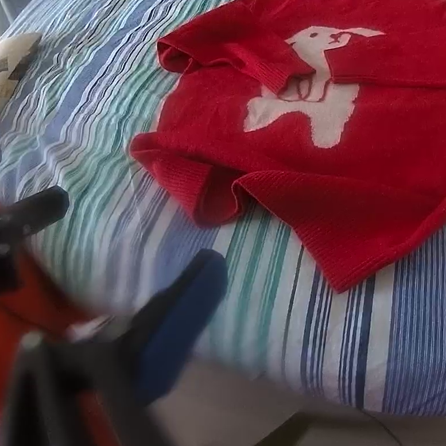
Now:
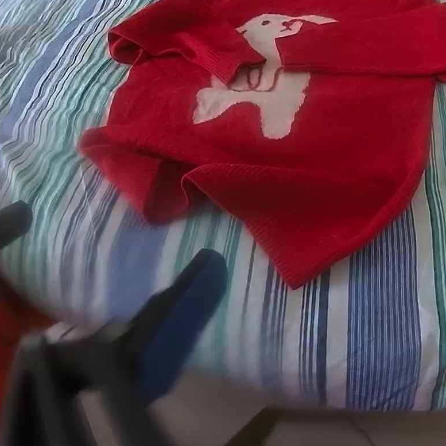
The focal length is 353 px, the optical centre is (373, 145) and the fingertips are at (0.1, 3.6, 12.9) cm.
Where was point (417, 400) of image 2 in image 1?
out of view
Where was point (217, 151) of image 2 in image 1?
[267, 158]
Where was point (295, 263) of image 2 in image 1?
[341, 268]
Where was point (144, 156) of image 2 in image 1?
[195, 162]
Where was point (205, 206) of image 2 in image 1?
[255, 211]
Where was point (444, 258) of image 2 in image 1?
out of view
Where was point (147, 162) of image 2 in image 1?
[198, 167]
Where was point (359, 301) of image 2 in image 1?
[402, 307]
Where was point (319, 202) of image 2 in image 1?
[367, 210]
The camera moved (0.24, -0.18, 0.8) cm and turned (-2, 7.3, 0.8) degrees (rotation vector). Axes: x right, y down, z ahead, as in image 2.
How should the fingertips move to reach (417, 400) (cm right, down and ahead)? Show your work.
Match in image 1: out of view, so can't triangulate
Depth ≈ 21.3 cm
Right of the camera ≈ 3.3 cm
Down from the camera ≈ 19.2 cm
Offset = (right, down, depth) − fingertips = (3.3, 19.2, 21.3) − (0.1, 3.6, 12.9) = (3.2, 15.6, 8.4) cm
Is that point where the fingertips would close? no
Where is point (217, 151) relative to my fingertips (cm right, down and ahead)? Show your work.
Match in image 1: (267, 158)
Lens distortion: too large to triangulate
Depth ≈ 27.9 cm
Right of the camera ≈ -13.3 cm
Down from the camera ≈ 0.5 cm
Offset = (right, down, depth) − fingertips = (-13.3, 0.5, 27.9) − (0.1, 3.6, 12.9) = (-13.4, -3.1, 15.0) cm
Is that point where the fingertips would close? no
